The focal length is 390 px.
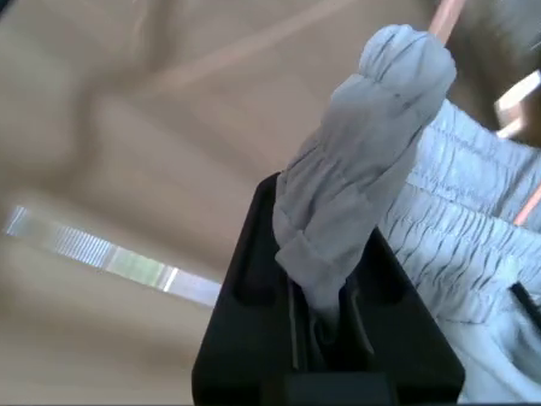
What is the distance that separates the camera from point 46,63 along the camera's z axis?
1.491 feet

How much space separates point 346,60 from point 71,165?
49.9 centimetres

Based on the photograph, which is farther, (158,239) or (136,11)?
(158,239)

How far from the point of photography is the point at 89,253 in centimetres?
55.5

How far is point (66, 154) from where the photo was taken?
53.3 centimetres

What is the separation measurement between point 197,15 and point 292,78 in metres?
0.19

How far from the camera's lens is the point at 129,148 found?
560 mm

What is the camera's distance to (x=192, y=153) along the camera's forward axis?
0.60 meters

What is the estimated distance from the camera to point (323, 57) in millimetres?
699

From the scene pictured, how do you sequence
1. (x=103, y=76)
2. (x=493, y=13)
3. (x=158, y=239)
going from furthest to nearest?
(x=493, y=13), (x=158, y=239), (x=103, y=76)

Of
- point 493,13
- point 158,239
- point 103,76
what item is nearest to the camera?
point 103,76

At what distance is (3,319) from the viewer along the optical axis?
1.844 ft

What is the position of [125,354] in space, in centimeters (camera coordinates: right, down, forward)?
(-25.5, 26.7, 69.3)

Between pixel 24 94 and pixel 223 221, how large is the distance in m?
0.36

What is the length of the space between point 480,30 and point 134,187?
80.8 cm

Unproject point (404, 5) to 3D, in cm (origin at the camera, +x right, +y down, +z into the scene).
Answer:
(25.0, -37.0, 72.7)

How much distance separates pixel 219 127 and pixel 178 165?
0.310 feet

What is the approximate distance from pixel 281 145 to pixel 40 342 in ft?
1.64

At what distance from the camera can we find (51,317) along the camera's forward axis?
611mm

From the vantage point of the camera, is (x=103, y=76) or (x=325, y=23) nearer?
(x=103, y=76)

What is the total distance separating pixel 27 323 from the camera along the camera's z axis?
0.58 metres

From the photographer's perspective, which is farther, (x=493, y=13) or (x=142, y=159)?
(x=493, y=13)

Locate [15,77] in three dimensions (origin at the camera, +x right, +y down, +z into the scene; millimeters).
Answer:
(-294, -145, 452)
